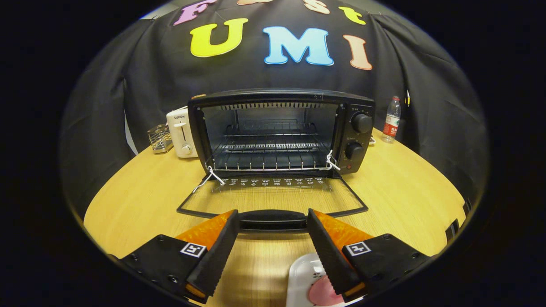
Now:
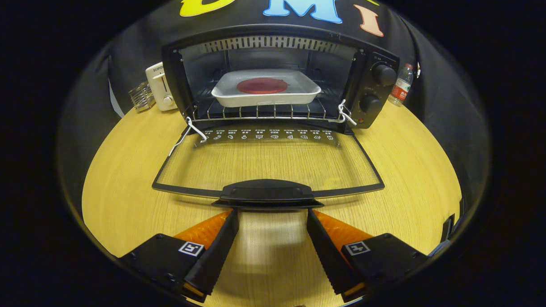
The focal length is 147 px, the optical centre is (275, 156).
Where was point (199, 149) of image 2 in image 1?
[216, 194]
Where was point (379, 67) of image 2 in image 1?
[357, 117]
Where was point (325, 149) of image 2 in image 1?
[319, 193]
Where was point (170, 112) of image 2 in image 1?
[187, 159]
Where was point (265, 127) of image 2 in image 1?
[270, 178]
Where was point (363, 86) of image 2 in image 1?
[345, 137]
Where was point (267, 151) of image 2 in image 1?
[271, 197]
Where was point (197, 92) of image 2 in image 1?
[214, 146]
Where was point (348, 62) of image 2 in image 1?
[332, 117]
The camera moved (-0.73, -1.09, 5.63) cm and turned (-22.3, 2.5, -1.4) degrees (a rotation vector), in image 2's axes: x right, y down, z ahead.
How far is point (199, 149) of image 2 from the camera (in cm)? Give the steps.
Same point in image 1: (216, 194)
Lens distortion: too large to triangulate
Depth by eye ~ 20.5 cm
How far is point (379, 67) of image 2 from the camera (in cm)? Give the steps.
Same point in image 1: (357, 117)
Lens distortion: too large to triangulate
Depth by eye ~ 12.0 cm
